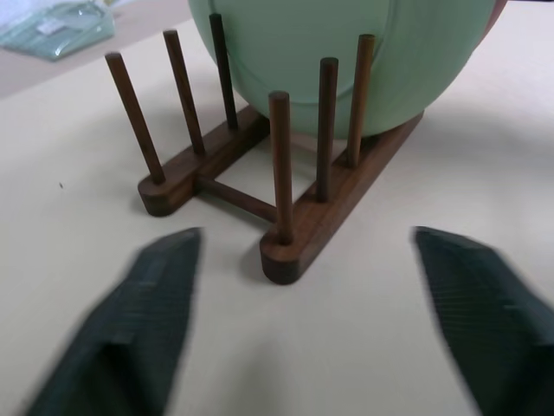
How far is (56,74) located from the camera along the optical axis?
1.268 ft

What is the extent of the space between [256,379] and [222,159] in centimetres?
14.8

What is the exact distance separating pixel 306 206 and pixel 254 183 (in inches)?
2.26

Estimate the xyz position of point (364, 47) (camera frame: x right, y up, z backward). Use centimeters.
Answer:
(4.2, 7.9, -16.3)

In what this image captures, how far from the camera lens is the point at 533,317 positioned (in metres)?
0.06

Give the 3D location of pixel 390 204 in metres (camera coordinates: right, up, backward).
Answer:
(0.071, 0.004, -0.211)

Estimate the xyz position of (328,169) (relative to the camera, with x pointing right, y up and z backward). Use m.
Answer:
(0.026, 0.021, -0.175)

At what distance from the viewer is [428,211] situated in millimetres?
205

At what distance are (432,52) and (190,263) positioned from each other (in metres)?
0.15

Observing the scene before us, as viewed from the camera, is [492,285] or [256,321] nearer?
[492,285]

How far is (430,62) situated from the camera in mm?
166

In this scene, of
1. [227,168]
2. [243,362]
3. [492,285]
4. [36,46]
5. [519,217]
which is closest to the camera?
[492,285]

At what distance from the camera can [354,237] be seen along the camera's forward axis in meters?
0.19

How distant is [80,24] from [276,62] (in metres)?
0.40

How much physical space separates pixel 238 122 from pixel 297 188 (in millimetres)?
75

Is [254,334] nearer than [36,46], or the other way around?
[254,334]

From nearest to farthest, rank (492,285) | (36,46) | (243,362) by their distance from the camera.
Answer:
(492,285)
(243,362)
(36,46)

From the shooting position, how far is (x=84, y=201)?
0.22 metres

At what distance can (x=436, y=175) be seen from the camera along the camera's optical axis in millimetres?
228

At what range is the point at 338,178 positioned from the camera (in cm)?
20.3

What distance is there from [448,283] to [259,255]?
0.12 metres

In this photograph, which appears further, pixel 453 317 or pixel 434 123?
pixel 434 123

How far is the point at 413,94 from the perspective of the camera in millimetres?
181
